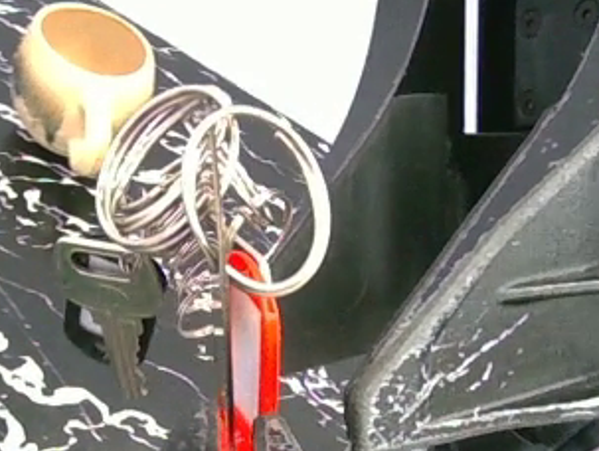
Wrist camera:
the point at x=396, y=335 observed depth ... 0.126 m
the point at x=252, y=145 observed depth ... 0.711 m
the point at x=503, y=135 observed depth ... 0.197 m
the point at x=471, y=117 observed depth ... 0.210 m
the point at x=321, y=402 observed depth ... 0.536 m
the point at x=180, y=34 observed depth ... 0.788 m
